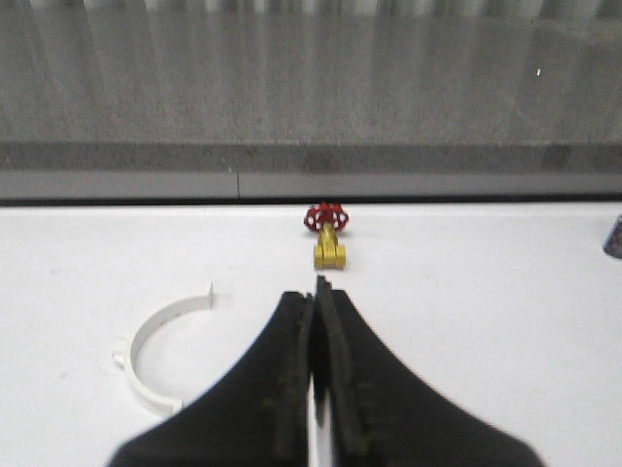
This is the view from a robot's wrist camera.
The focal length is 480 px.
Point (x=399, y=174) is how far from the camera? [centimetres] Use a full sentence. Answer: Measured from the camera, point (x=399, y=174) is 59.5 cm away.
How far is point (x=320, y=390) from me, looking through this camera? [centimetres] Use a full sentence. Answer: Point (x=320, y=390) appears at a camera distance of 11.8 cm.
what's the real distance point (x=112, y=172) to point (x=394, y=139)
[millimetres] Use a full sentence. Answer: Point (x=394, y=139) lies at a distance from point (x=112, y=172) of about 342 mm.
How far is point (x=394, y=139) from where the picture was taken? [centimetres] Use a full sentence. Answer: Relative to the camera, point (x=394, y=139) sits at a depth of 56.7 cm.
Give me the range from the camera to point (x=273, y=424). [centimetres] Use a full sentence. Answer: From the lens, point (x=273, y=424) is about 6.6 cm away.
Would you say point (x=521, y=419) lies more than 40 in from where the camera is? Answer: No
